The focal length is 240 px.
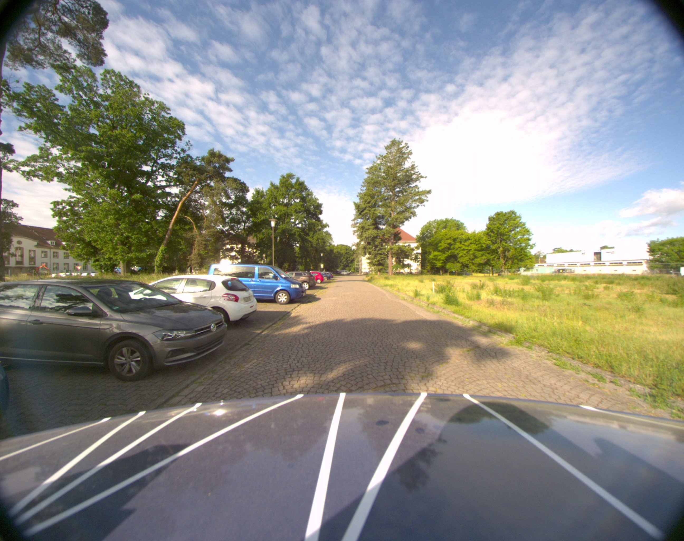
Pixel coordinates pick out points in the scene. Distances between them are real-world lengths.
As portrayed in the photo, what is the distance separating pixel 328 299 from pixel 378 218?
40.2 meters

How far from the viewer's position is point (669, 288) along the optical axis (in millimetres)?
12612

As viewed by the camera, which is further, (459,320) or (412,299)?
(412,299)

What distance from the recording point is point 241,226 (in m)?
50.4

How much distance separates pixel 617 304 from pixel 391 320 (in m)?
9.87

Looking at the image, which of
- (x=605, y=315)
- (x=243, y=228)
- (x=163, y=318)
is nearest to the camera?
(x=163, y=318)

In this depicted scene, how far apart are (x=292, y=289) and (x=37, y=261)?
11215cm

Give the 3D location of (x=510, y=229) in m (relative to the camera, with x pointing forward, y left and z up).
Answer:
(38.79, -27.03, 7.03)

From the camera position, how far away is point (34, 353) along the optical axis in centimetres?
343

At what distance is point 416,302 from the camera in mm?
12896

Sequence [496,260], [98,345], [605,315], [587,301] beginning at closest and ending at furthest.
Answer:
[98,345]
[605,315]
[587,301]
[496,260]

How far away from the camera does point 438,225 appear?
7181 centimetres

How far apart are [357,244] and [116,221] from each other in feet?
138

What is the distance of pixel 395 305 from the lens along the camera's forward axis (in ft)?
38.9

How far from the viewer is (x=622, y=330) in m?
6.63

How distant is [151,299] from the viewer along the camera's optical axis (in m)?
4.85

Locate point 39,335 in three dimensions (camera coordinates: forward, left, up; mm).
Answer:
(3421, 4323, -881)

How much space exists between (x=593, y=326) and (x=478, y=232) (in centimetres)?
4998

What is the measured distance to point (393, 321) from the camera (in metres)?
8.01

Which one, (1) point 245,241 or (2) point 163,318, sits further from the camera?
(1) point 245,241

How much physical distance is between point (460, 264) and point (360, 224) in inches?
947

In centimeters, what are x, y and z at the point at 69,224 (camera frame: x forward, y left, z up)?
(4578, 5229, 916)
